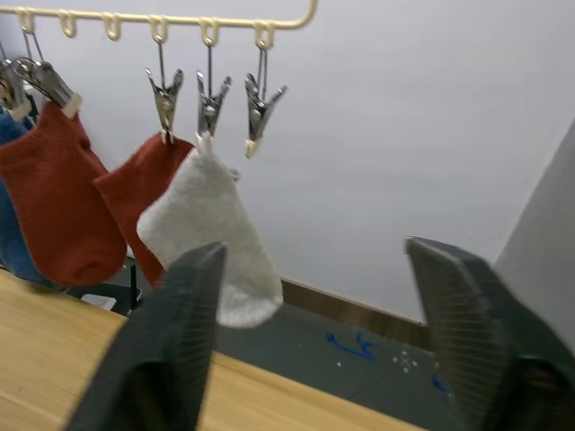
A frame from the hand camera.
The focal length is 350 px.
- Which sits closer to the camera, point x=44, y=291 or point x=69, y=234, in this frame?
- point x=69, y=234
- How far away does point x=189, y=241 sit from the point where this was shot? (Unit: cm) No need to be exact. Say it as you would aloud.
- twenty-five centimetres
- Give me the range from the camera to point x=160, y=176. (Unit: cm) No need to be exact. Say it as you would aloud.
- twenty-seven centimetres
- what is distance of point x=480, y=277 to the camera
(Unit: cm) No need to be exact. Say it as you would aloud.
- seven centimetres
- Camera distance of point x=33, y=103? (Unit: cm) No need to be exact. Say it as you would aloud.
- twenty-seven centimetres
